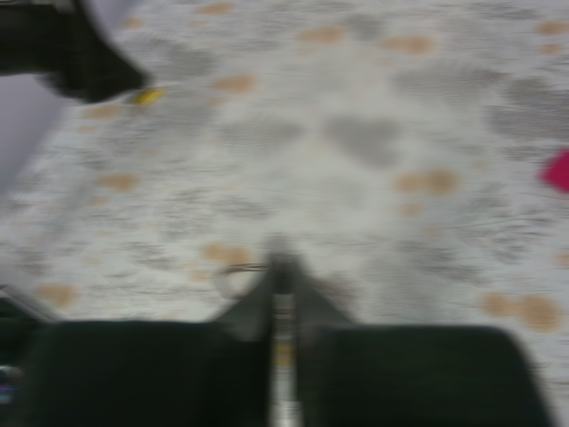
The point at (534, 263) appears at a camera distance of 384 millimetres.
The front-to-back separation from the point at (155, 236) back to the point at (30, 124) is 181 millimetres.
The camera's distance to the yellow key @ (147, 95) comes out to 656 millimetres.
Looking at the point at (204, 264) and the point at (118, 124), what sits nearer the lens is the point at (204, 264).
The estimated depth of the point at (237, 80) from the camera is 610 millimetres.
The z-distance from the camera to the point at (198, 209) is 530 millimetres.
